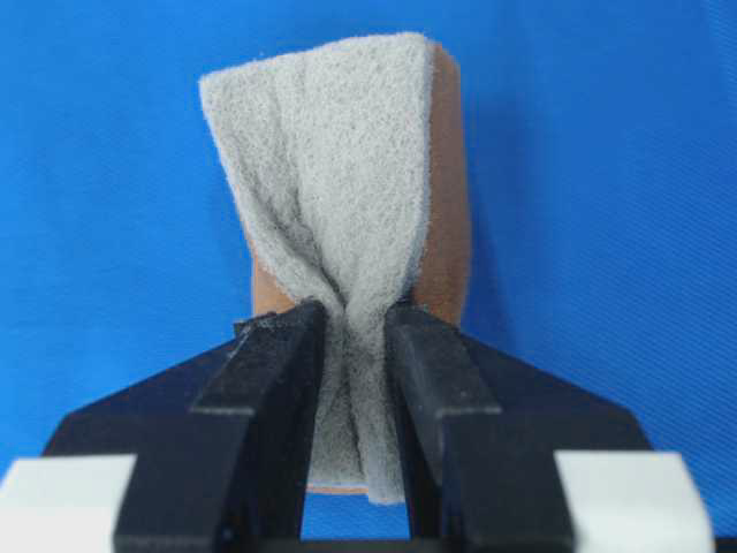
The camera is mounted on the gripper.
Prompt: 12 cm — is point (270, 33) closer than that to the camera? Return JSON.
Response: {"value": false}

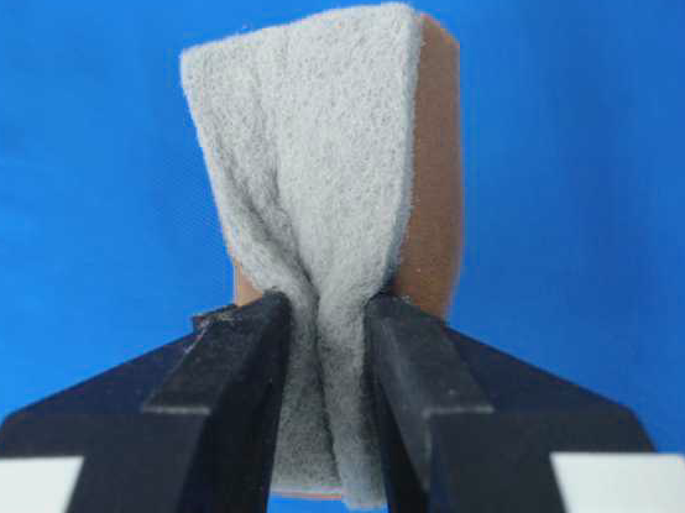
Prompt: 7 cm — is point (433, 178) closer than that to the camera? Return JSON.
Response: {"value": false}

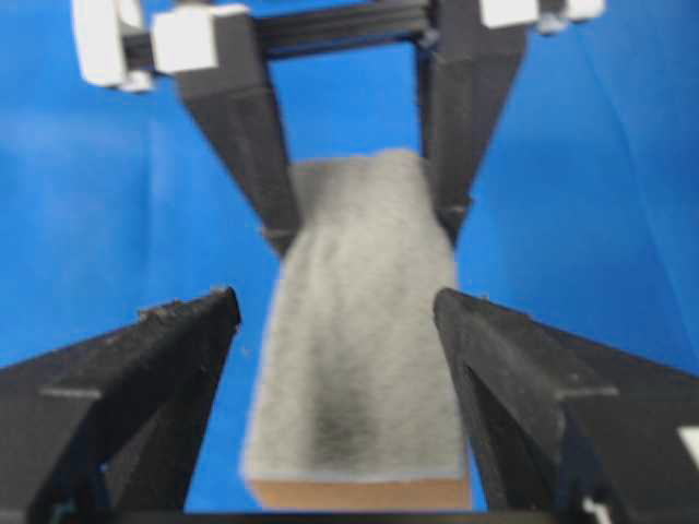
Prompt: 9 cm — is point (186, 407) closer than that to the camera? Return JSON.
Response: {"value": false}

